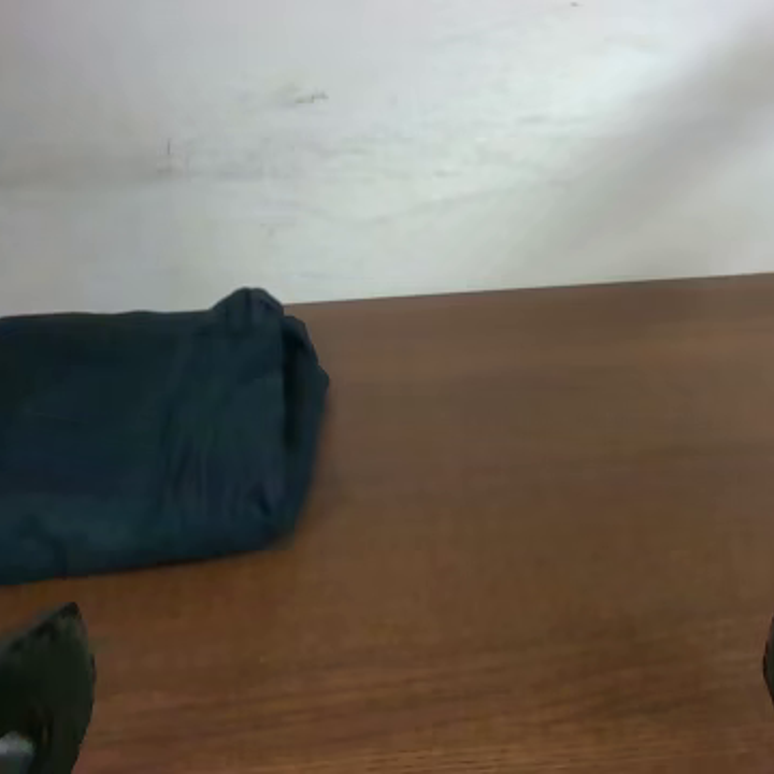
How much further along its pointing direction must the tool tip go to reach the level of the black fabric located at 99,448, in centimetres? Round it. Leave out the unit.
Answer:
25
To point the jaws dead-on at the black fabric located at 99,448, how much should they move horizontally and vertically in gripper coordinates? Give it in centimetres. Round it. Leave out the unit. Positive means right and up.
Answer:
[-18, -12]
